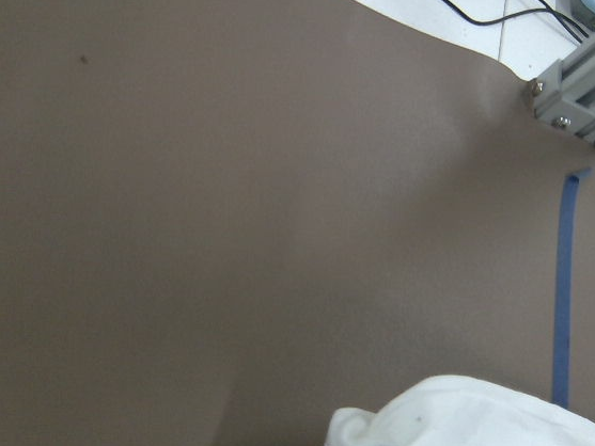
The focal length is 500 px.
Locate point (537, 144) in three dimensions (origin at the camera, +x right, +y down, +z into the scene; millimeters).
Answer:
(150, -49, 306)

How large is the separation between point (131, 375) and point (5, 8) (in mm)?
185

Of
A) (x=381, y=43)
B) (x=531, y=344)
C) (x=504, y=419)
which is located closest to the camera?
(x=504, y=419)

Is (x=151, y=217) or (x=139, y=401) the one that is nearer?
(x=139, y=401)

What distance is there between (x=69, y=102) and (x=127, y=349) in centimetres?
11.7

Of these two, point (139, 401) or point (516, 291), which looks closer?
point (139, 401)

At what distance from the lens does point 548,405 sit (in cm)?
22.7

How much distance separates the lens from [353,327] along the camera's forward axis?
22.8 centimetres

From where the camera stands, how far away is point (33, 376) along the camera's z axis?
0.186m

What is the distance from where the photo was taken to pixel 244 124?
25.4 centimetres

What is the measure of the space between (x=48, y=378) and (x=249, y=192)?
0.372 feet

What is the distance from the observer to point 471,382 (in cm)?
21.3

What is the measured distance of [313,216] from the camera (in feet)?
0.803

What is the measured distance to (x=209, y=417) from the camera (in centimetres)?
19.7

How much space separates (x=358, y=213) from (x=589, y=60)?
163 mm

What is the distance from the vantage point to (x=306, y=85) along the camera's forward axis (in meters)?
0.274

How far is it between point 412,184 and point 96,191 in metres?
0.159

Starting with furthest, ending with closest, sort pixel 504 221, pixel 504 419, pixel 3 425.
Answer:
pixel 504 221
pixel 504 419
pixel 3 425

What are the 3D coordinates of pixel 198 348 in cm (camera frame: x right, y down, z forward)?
(-4.1, 5.2, 20.6)

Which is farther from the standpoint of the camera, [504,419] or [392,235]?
[392,235]

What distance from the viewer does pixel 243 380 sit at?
206 mm

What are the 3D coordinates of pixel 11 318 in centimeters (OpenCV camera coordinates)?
(-10.9, 3.6, 19.1)

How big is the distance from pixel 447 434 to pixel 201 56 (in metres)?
0.214
